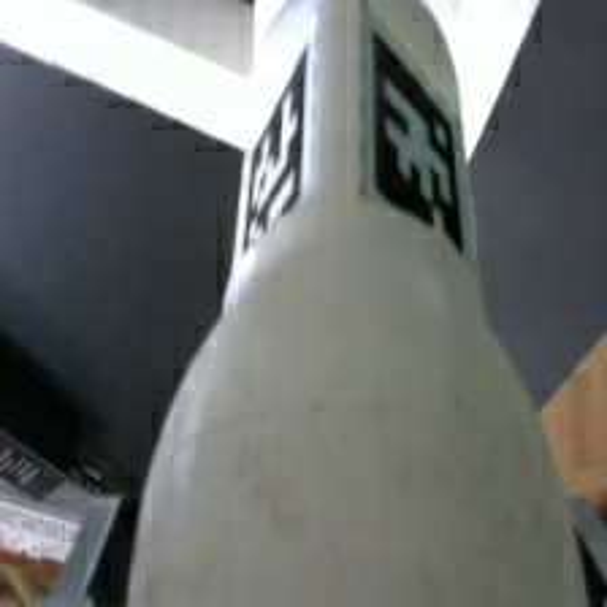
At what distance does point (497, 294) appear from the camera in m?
0.26

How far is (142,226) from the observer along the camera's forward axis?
0.25 m

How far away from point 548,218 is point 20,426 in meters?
0.37

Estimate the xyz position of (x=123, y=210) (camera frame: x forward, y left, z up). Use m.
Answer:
(0.248, 0.106, 0.029)

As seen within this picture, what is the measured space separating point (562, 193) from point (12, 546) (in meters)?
0.50

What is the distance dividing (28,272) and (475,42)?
0.27 meters

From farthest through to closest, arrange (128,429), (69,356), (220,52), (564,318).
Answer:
(128,429) > (69,356) > (564,318) > (220,52)

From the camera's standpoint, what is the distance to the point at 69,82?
21.0cm

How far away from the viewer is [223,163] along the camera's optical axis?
8.98 inches

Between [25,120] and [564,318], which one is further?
[564,318]

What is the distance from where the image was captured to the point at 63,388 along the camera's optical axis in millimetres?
342

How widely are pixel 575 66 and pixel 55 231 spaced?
0.28 m

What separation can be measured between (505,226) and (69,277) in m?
0.27

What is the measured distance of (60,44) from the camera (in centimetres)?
16.3

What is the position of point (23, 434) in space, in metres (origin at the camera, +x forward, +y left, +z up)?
(0.325, 0.216, -0.058)

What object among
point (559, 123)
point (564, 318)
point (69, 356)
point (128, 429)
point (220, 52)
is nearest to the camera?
point (220, 52)

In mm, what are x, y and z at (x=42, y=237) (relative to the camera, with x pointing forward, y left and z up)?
(262, 162, 21)

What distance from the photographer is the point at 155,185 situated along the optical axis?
237 millimetres

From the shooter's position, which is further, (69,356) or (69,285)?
(69,356)

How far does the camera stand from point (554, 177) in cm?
22.0

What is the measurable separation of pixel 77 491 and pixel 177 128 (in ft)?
0.85

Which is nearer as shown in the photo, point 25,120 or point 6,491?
point 25,120

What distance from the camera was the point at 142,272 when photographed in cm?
27.2
